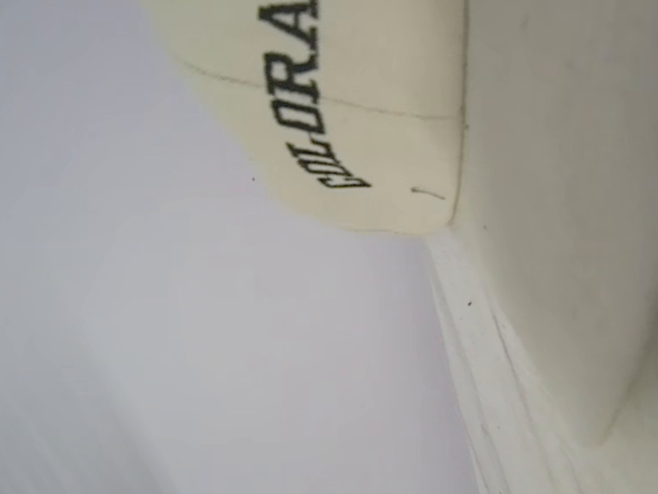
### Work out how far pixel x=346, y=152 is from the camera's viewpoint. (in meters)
The depth is 0.168 meters.

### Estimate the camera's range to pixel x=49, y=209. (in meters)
About 0.340 meters from the camera.

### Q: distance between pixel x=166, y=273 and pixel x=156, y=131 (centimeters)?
I'd say 7.2 centimeters.

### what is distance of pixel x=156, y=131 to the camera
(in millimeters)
It's roughly 337 millimeters from the lens.

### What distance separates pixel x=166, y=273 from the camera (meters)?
That's 0.357 meters.

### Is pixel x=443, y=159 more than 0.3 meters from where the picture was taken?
no

